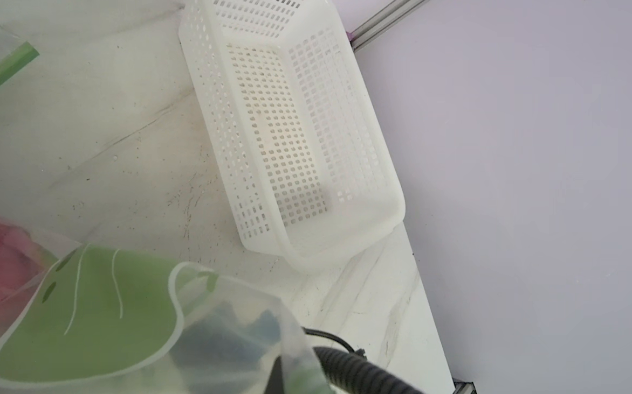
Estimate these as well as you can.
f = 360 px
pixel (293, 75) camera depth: 22.9 in
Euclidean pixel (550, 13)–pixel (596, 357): 21.2 in
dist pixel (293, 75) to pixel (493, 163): 16.0 in
